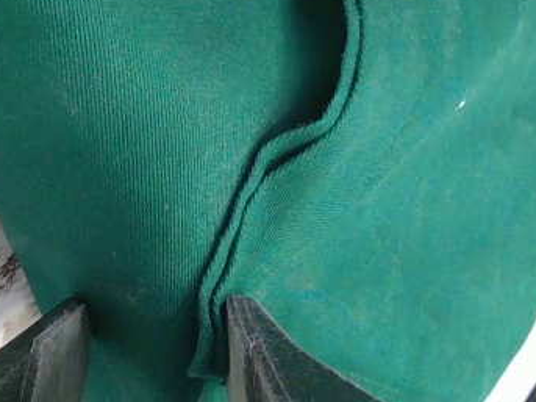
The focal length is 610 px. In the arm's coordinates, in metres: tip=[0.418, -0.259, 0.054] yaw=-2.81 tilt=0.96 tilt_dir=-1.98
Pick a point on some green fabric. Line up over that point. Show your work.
Green fabric: at (274, 77)
Spot straight below the gripper: (154, 311)
Gap right in the image ≈ 0.021 m
Gap up in the image ≈ 0.055 m
Image right, in the arm's axes = (cos(yaw), sin(yaw)) = (cos(-2.81), sin(-2.81)) = (-0.946, -0.326)
Image up, in the arm's axes = (-sin(yaw), cos(yaw)) = (0.326, -0.946)
Move = gap right × image right + gap up × image up = 0.021 × (-0.946, -0.326) + 0.055 × (0.326, -0.946) = (-0.002, -0.059) m
Goal = tip + move = (0.418, -0.259) + (-0.002, -0.059) = (0.416, -0.318) m
Distance to move = √((-0.002)² + (-0.059)²) = 0.059 m
Already lined up (within 0.02 m)? 0.059 ≥ 0.02, so no
